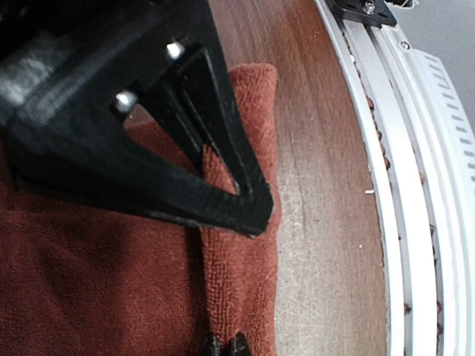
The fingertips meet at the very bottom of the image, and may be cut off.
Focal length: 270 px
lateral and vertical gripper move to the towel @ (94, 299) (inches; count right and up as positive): -2, +0
